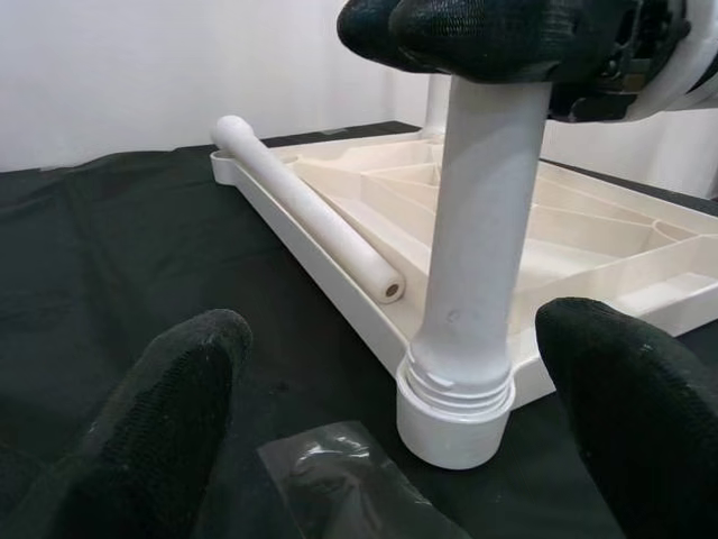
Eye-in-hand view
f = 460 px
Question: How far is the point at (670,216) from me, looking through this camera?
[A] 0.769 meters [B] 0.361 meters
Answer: [B]

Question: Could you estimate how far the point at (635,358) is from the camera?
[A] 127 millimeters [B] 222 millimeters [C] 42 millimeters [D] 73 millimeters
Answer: [D]

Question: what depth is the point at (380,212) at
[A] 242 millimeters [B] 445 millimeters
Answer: [B]

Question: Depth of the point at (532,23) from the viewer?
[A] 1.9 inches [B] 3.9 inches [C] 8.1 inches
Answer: [B]

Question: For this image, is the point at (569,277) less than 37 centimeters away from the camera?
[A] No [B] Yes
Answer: [B]

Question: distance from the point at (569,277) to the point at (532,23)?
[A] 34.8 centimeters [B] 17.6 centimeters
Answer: [B]

